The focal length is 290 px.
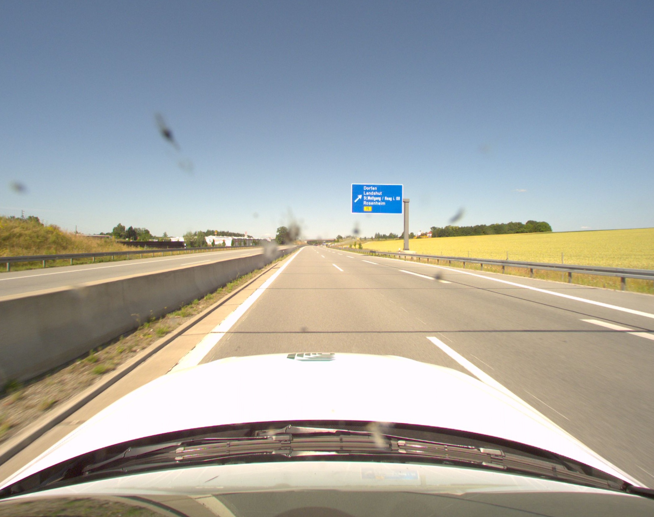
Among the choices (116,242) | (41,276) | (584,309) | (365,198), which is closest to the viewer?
(584,309)

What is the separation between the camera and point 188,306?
21.0 feet

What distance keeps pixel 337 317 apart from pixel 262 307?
6.61 ft

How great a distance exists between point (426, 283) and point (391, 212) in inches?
1165

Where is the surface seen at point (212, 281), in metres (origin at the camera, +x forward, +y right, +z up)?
(9.26, -3.72, -0.71)

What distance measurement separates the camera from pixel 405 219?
132 feet

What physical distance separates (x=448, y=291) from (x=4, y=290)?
14.0 m

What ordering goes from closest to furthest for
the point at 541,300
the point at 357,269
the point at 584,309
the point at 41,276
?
the point at 584,309, the point at 541,300, the point at 41,276, the point at 357,269

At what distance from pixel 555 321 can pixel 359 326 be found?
385cm

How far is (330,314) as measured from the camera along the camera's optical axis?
6422mm

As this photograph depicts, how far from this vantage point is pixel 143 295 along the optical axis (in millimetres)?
5488

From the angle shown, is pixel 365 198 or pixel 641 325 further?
pixel 365 198

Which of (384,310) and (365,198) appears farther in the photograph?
(365,198)

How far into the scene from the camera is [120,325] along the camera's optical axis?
4552mm

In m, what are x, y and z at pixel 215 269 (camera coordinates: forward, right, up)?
(9.80, -3.84, -0.37)

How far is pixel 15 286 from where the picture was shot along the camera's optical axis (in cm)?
931

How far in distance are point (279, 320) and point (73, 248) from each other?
2767 centimetres

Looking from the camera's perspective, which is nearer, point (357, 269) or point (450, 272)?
point (450, 272)

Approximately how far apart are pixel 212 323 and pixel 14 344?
2.91m

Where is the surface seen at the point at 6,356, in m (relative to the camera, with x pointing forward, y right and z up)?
(2.85, -3.31, -1.00)

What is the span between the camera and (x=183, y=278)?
728 cm

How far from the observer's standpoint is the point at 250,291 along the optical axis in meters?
9.50

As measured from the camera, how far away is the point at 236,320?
5.87 m
